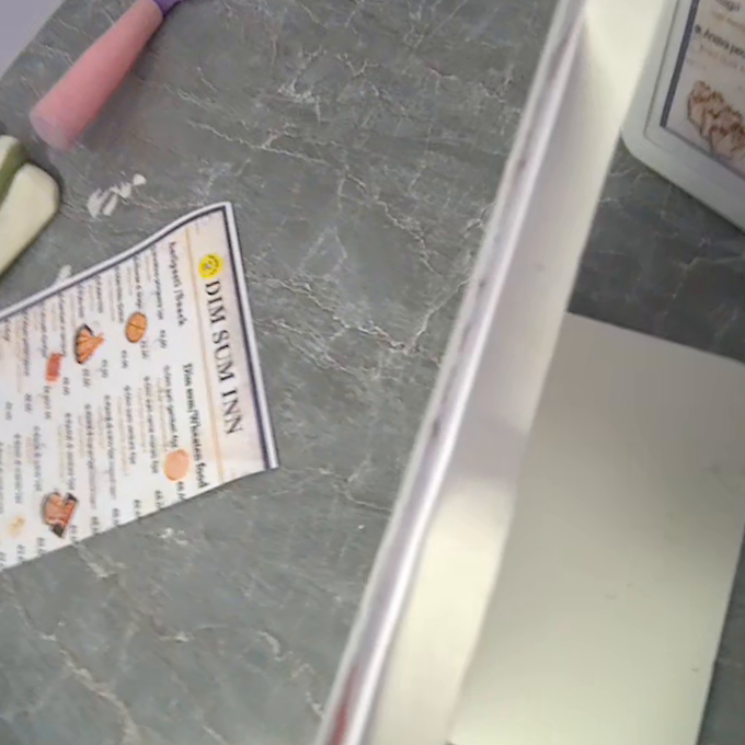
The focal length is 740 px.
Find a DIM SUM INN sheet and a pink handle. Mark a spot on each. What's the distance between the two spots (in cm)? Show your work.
DIM SUM INN sheet: pixel (90, 402), depth ≈ 37.2 cm
Pink handle: pixel (68, 106), depth ≈ 40.1 cm
Difference across the image ≈ 15.2 cm
Depth difference = 40.1 - 37.2 = 2.9 cm
Straight-line distance = sqrt(difference across the image^2 + depth difference^2) = sqrt(15.2^2 + 2.9^2) = 15.5 cm
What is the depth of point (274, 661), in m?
0.295
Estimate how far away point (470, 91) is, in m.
0.343
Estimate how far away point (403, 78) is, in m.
0.360
